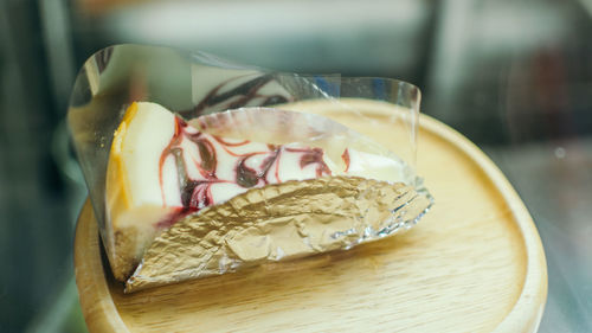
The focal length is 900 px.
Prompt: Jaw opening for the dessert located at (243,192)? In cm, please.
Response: 5.9

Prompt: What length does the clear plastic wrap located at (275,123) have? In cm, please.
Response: 14.3

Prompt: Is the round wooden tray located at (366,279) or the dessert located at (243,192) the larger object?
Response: round wooden tray

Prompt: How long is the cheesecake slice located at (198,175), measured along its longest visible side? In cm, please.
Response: 11.1

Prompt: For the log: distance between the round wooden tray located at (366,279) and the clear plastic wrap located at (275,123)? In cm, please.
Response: 7.4

